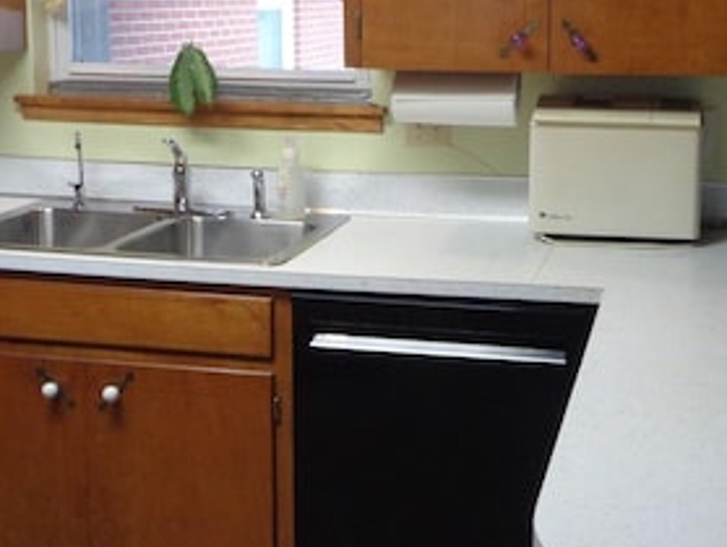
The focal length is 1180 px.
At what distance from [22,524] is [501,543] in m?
1.02

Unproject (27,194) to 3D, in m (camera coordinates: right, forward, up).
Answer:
(-0.84, 3.05, 0.20)

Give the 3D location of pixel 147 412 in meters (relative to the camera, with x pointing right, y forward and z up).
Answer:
(-0.43, 2.44, -0.27)

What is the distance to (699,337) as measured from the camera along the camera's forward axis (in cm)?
177

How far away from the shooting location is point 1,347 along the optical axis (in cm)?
251

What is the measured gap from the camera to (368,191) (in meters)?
2.80

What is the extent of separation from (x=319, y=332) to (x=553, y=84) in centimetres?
82

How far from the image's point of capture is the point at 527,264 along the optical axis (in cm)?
228

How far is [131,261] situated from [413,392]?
0.61 meters

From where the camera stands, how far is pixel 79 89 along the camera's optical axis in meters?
3.04

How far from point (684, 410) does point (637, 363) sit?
0.20 m

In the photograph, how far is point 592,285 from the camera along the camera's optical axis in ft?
6.93

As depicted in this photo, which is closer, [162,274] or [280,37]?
[162,274]

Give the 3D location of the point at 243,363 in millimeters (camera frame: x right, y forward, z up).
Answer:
(-230, 2360, -172)

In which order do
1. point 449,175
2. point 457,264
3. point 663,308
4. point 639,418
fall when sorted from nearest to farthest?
point 639,418, point 663,308, point 457,264, point 449,175

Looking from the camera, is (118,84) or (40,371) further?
(118,84)

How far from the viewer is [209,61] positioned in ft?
9.47

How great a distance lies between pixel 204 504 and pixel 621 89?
1261 millimetres

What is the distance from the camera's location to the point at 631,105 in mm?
2461

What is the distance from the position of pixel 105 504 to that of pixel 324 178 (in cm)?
88

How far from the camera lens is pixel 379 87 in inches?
110

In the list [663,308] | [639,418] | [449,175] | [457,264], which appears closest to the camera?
[639,418]

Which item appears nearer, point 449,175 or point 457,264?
point 457,264
